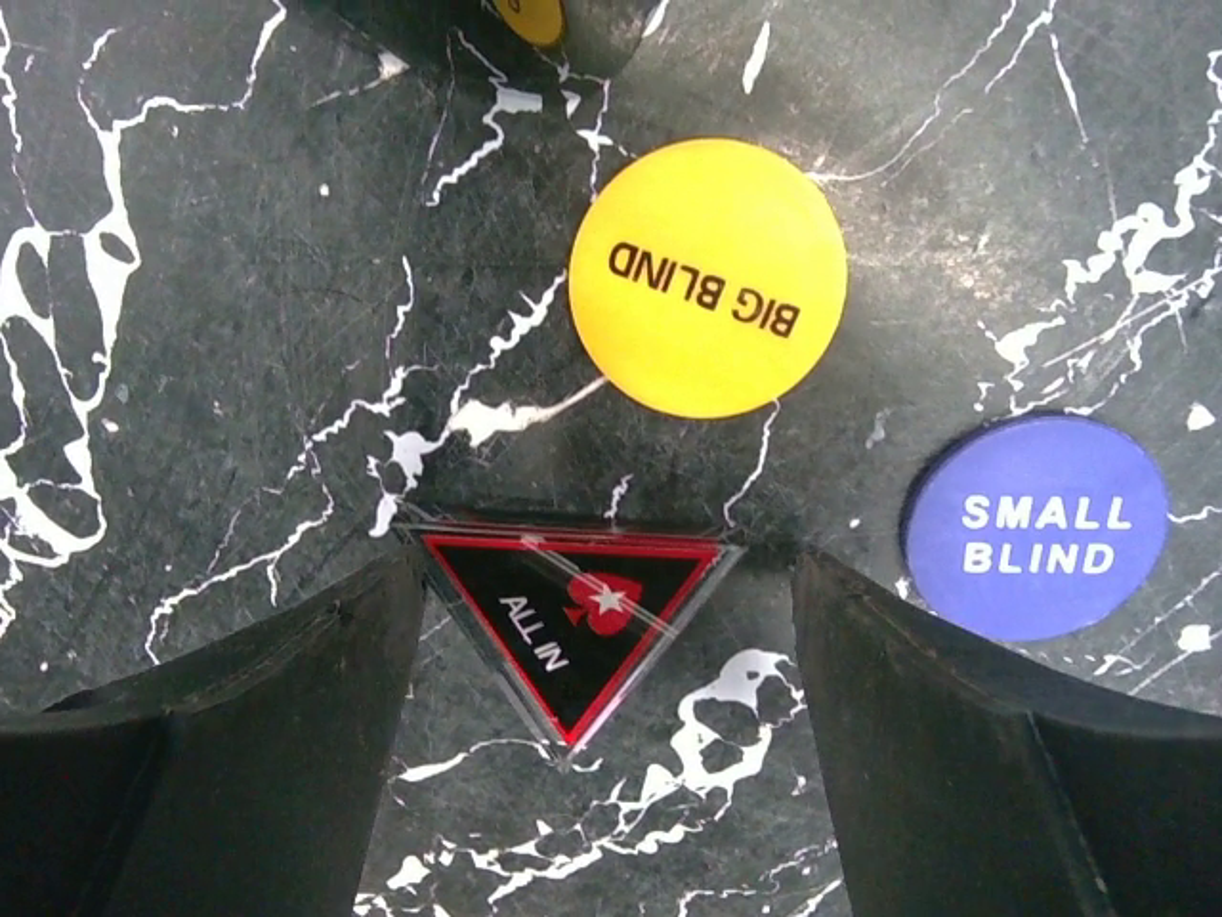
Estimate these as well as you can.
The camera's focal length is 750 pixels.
Width-wise, the blue button seen at column 1037, row 524 comes in at 4.9 cm.
The width across the yellow BIG BLIND button seen at column 711, row 262 works out to 4.8 cm.
